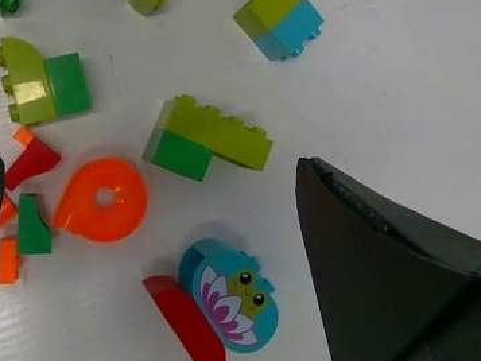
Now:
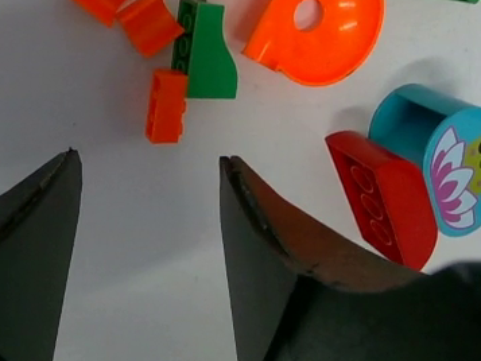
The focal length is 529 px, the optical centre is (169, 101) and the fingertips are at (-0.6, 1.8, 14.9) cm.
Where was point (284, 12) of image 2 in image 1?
[77, 197]
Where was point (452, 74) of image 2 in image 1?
[238, 231]
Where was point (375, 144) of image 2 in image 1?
[178, 283]
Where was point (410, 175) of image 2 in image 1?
[188, 302]
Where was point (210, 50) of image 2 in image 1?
[29, 223]
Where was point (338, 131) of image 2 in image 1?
[152, 276]
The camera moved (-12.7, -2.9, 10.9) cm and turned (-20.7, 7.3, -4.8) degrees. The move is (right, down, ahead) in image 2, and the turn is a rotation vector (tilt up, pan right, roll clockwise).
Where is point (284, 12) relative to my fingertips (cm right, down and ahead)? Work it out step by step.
Same point in image 1: (77, 197)
Lens distortion: small
Corrected for the turn = (77, 197) rotated by (20.7, -7.3, 4.8) degrees = (5, -8)
Shift in x = 5 - 284 = -279 px
Pixels from centre = 5 - 169 = -164 px
Depth = (focal length * move right - pixels from centre * move ahead) / shift = (529 * (-12.7) - (-164) * 10.9) / (-279) = (-6718.3 - (-1787.6)) / (-279) = -4930.7 / (-279) = 17.7 cm
Right of the camera = (x - centre x) * depth / focal length = (284 - 169) * 17.7 / 529 = 3.8 cm
Down from the camera = (y - centre y) * depth / focal length = (12 - 101) * 17.7 / 529 = -3.0 cm
From the fingertips = (right, down, depth) - fingertips = (3.8, -3.0, 17.7) - (-0.6, 1.8, 14.9) = (4.4, -4.8, 2.8) cm
Is that point where the fingertips would close? no
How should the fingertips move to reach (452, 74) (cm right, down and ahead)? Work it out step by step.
Same point in image 1: (238, 231)
Lens distortion: small
Corrected for the turn = (238, 231) rotated by (20.7, -7.3, 4.8) degrees = (166, 39)
Shift in x = 166 - 452 = -286 px
Pixels from centre = 166 - 169 = -3 px
Depth = (focal length * move right - pixels from centre * move ahead) / shift = (529 * (-12.7) - (-3) * 10.9) / (-286) = (-6718.3 - (-32.7)) / (-286) = -6685.6 / (-286) = 23.4 cm
Right of the camera = (x - centre x) * depth / focal length = (452 - 169) * 23.4 / 529 = 12.5 cm
Down from the camera = (y - centre y) * depth / focal length = (74 - 101) * 23.4 / 529 = -1.2 cm
From the fingertips = (right, down, depth) - fingertips = (12.5, -1.2, 23.4) - (-0.6, 1.8, 14.9) = (13.1, -3.0, 8.5) cm
Is that point where the fingertips would close? no
